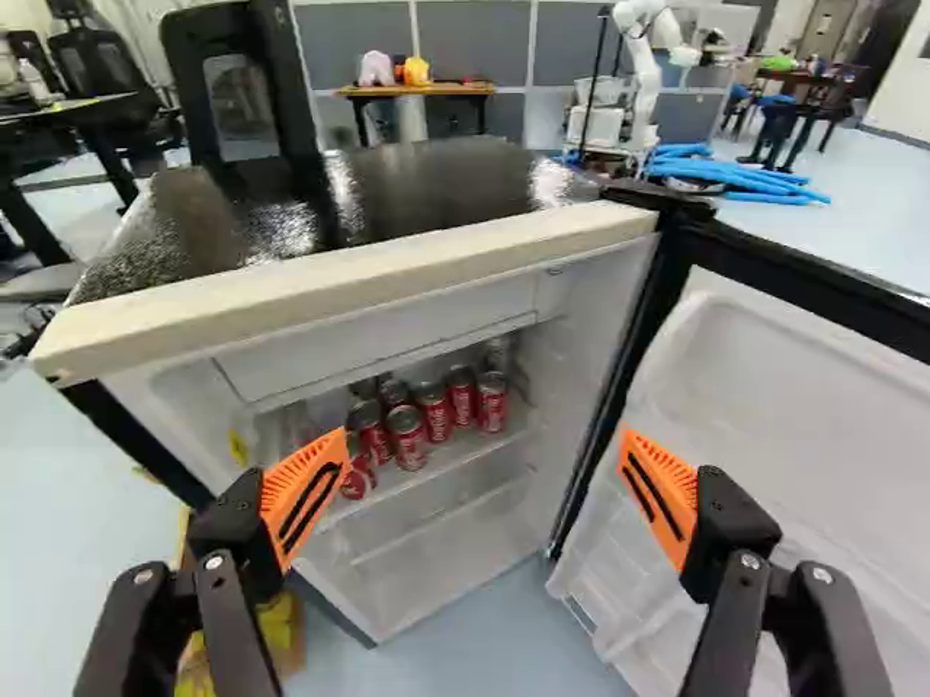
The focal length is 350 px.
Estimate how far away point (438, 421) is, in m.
0.559
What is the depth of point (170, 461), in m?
0.236
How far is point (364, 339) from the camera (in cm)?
34.3
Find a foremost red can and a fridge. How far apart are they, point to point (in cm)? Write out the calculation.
Foremost red can: at (430, 398), depth ≈ 54.1 cm
Fridge: at (770, 362), depth ≈ 27.0 cm
Offset across the image ≈ 31.1 cm
Depth offset = 54.1 - 27.0 = 27.1 cm
Straight-line distance = √(offset across the image² + depth offset²) = √(31.1² + 27.1²) = 41.3 cm
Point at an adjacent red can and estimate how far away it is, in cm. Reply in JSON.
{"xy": [404, 421], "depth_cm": 50.7}
